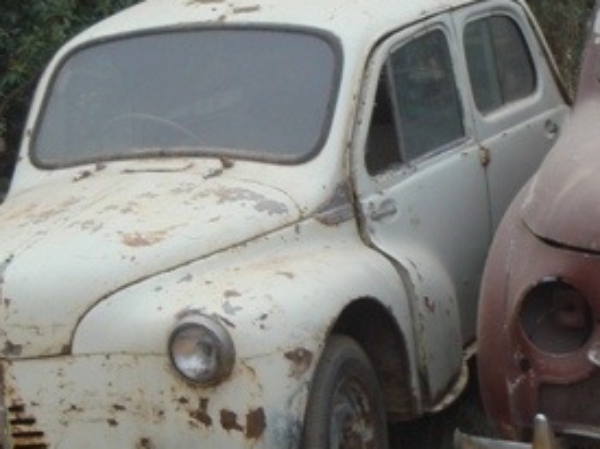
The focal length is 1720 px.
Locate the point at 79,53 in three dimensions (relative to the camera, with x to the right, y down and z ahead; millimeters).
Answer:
(-861, -671, 6766)

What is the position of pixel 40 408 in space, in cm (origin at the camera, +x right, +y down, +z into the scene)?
(-81, 57, 542)

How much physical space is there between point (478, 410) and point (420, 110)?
4.42ft

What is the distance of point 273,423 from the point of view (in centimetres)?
528

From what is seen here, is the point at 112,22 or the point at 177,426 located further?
the point at 112,22

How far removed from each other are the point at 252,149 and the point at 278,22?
56 centimetres

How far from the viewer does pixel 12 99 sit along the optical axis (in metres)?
9.28

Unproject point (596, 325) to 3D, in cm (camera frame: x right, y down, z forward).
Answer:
(89, 30, 510)

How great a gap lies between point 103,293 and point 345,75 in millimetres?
1338

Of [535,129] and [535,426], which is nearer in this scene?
[535,426]

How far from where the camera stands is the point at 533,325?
206 inches

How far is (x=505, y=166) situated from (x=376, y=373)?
1.37 metres

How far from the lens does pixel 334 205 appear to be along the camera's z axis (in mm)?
5997

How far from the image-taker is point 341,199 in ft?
19.8

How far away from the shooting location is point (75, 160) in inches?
253

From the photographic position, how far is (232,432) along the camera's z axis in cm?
526

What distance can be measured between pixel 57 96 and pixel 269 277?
1.60 metres

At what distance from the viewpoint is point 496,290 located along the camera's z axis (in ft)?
17.4

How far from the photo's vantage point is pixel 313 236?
19.3 feet

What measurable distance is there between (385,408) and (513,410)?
0.88 m

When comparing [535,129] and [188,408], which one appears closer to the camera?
[188,408]
